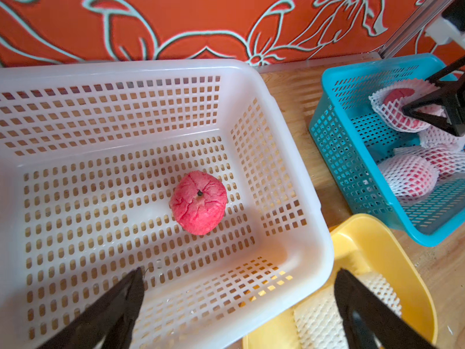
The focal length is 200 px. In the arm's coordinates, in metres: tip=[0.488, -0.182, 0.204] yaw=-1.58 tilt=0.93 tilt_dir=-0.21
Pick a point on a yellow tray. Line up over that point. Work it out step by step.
Yellow tray: at (368, 250)
Going straight down, the gripper lands at: (204, 270)
Gap right in the picture ≈ 0.254 m
Gap up in the picture ≈ 0.024 m
Picture right, in the arm's axes = (cos(yaw), sin(yaw)) = (cos(-1.58), sin(-1.58)) = (-0.009, -1.000)
Picture up, in the arm's axes = (-sin(yaw), cos(yaw)) = (1.000, -0.009)
Move = gap right × picture right + gap up × picture up = 0.254 × (-0.009, -1.000) + 0.024 × (1.000, -0.009) = (0.022, -0.254) m
Target = tip + move = (0.488, -0.182) + (0.022, -0.254) = (0.510, -0.436) m
Length of the move = √(0.022² + (-0.254)²) = 0.255 m
Lined up already (within 0.02 m)? 0.255 ≥ 0.02, so no
